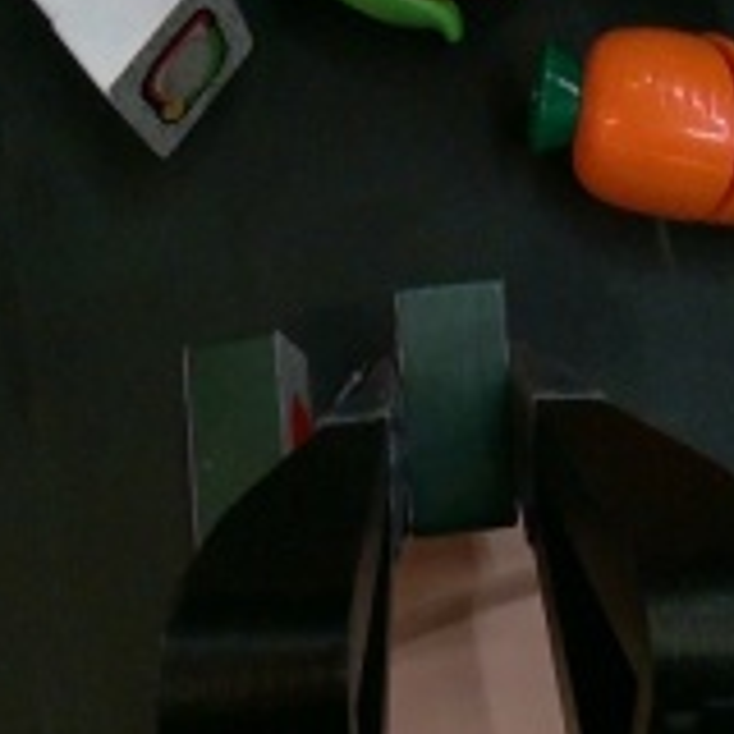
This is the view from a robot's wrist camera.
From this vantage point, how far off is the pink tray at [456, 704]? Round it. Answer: About 18 cm
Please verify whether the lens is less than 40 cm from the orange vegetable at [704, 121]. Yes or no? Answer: Yes
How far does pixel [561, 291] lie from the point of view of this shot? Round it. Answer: About 19 cm
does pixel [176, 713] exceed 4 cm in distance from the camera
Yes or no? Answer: Yes
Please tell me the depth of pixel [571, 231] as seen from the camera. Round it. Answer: About 19 cm
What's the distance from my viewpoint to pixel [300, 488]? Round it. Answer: About 10 cm
